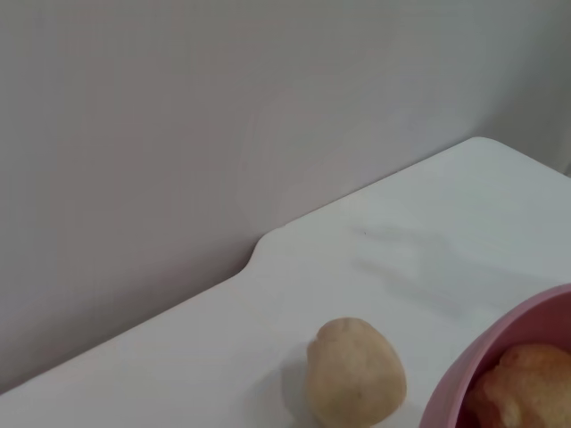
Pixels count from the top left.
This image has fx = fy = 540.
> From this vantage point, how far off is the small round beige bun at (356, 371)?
Along the camera's viewing axis, the small round beige bun at (356, 371) is 29.5 centimeters out.
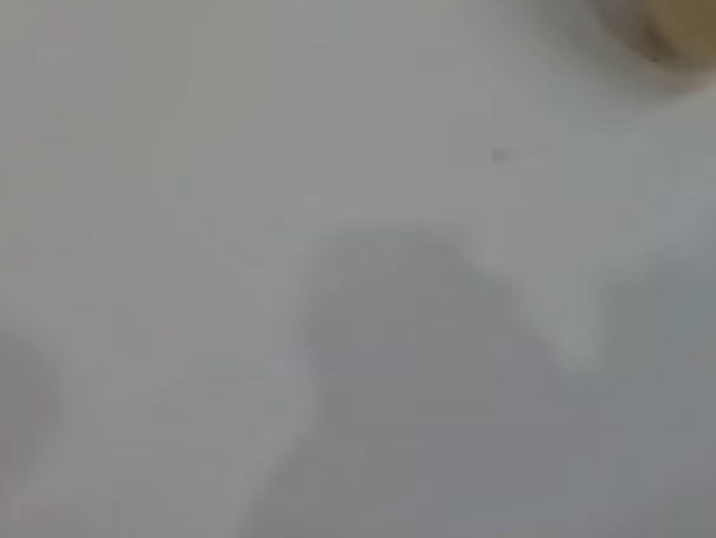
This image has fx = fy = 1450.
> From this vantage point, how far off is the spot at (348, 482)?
Along the camera's viewing axis, the spot at (348, 482) is 32.6 centimeters out.
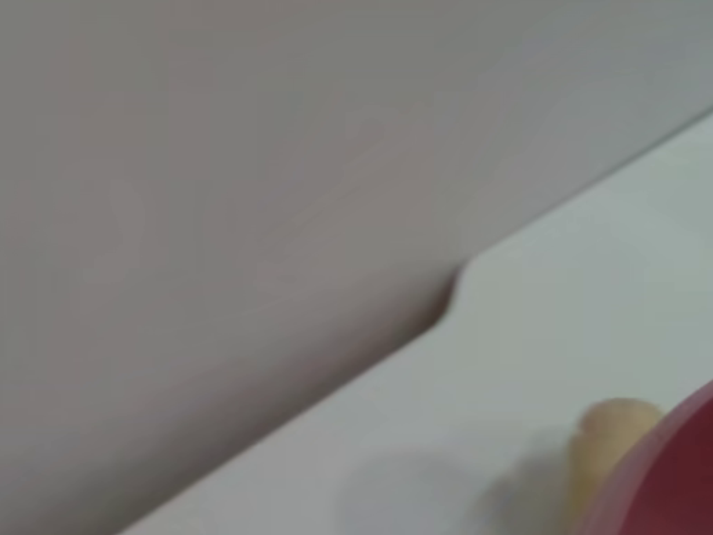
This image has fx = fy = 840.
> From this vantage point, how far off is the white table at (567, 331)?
Along the camera's viewing axis, the white table at (567, 331) is 44.3 centimeters out.
